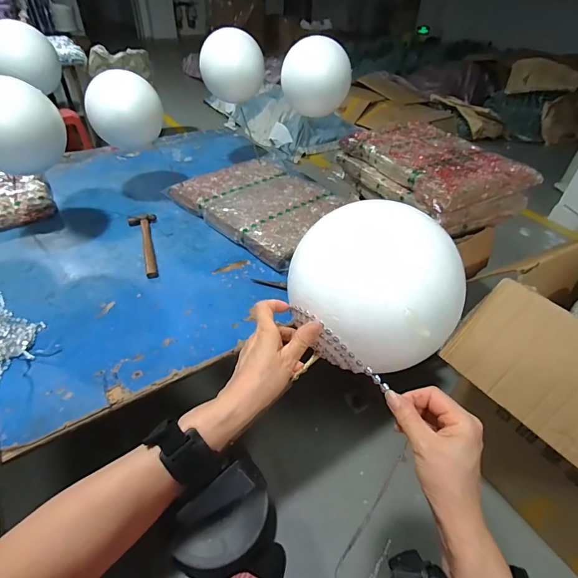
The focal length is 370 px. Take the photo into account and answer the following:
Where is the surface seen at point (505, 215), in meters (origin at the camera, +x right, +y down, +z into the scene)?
(0.693, -0.236, 1.169)

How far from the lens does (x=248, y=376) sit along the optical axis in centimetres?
33.7

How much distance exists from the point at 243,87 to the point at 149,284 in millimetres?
722

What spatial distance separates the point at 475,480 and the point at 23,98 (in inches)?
39.97

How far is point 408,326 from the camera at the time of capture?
341mm

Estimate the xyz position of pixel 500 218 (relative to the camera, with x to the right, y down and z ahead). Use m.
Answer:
(0.677, -0.226, 1.168)

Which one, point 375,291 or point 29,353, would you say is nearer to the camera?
point 375,291

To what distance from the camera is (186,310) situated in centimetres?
78.8

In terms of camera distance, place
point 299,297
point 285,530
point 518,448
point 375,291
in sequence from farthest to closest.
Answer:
1. point 285,530
2. point 518,448
3. point 299,297
4. point 375,291

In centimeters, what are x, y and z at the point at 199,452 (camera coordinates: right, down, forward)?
(-7.5, 13.8, 30.8)

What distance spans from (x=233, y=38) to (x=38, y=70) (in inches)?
25.07

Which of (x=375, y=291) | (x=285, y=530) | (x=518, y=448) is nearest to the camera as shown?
(x=375, y=291)

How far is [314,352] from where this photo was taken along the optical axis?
0.41 m

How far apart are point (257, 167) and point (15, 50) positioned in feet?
2.51

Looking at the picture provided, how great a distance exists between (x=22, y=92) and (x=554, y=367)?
128.3cm

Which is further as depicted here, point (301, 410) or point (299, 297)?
point (301, 410)

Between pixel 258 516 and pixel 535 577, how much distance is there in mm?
828

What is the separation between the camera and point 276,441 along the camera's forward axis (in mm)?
1330

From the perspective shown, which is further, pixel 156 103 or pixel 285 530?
pixel 285 530

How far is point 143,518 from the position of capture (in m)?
0.30

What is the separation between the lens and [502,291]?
878mm

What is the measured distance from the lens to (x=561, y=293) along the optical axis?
1258mm

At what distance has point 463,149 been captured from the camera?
4.025 feet
